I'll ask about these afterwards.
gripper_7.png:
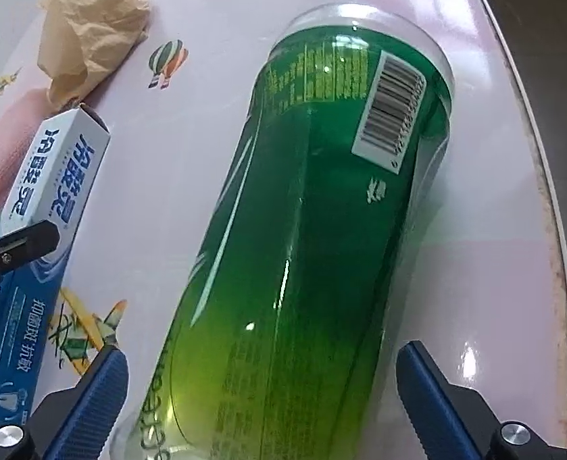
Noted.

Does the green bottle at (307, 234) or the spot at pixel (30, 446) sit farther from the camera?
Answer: the green bottle at (307, 234)
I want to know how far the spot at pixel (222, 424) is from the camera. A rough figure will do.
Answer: about 0.10 meters
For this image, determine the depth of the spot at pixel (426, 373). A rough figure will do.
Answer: about 0.09 meters
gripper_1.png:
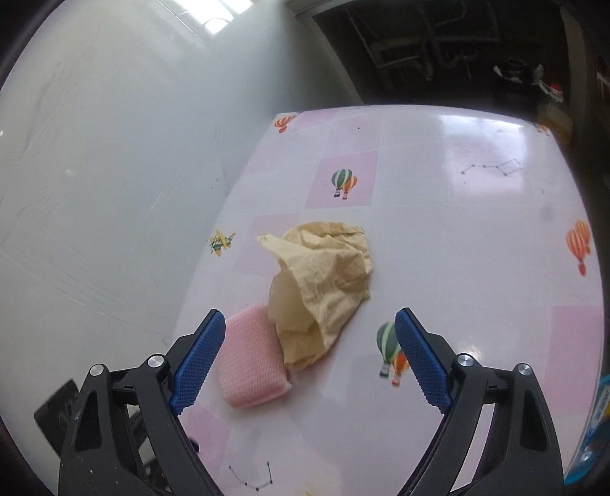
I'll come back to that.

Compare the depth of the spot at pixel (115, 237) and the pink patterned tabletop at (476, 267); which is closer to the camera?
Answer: the pink patterned tabletop at (476, 267)
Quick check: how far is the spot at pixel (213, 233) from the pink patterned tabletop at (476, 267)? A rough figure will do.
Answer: about 0.41 meters
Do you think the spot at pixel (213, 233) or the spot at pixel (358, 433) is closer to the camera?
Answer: the spot at pixel (358, 433)
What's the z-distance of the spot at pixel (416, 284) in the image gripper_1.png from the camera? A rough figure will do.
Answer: about 0.20 meters
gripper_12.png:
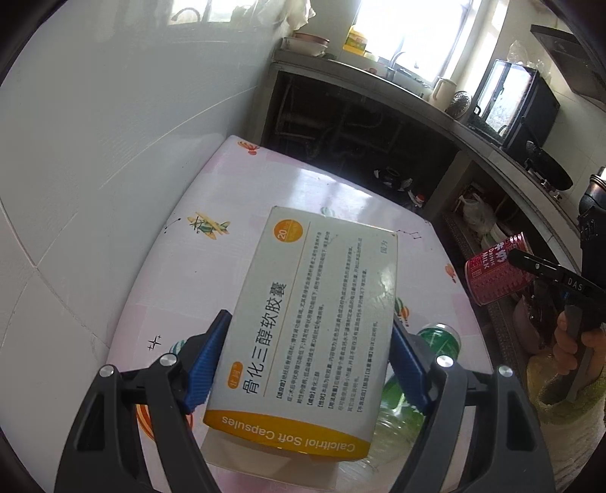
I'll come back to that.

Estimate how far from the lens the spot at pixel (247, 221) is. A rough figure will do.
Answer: about 0.37 meters
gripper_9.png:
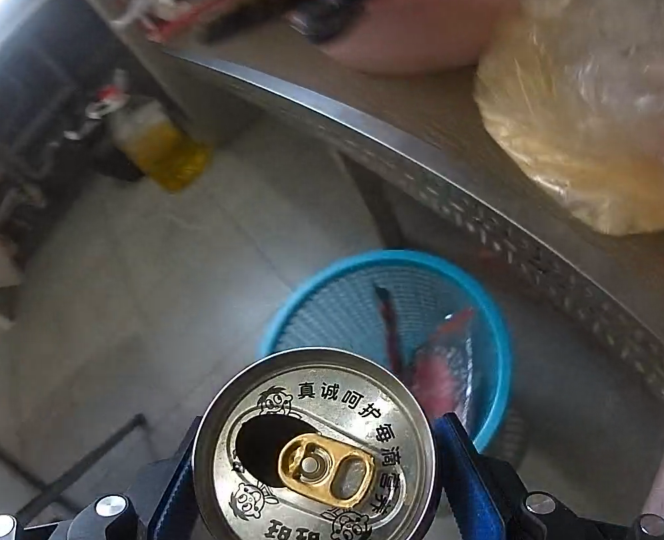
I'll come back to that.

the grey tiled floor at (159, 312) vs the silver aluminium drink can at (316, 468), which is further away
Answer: the grey tiled floor
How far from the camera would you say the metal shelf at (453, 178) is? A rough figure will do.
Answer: about 0.27 meters
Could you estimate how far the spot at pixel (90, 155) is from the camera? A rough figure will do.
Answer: about 1.06 meters
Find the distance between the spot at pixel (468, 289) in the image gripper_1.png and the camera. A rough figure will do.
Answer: about 0.17 meters
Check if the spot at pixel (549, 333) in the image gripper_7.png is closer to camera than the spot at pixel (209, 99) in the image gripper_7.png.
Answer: yes
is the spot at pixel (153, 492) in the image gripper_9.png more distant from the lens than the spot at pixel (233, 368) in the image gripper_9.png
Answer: no
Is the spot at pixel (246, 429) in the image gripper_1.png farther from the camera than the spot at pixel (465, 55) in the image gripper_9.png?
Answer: no
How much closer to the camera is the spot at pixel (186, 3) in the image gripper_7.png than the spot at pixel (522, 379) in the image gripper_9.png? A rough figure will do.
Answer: 0.19 meters
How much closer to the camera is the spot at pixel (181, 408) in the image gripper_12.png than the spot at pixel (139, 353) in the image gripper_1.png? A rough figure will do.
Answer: 0.28 meters
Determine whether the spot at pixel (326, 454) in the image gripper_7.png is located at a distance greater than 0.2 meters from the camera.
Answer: no
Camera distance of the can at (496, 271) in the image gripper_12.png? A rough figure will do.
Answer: about 0.17 meters
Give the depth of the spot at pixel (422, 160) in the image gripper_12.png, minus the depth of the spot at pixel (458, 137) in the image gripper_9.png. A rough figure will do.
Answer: 1.04 meters
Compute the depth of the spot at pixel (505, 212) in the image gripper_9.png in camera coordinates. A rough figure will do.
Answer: about 0.24 meters
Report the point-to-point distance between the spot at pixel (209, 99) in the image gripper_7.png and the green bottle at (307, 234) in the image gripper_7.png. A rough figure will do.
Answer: about 0.16 meters
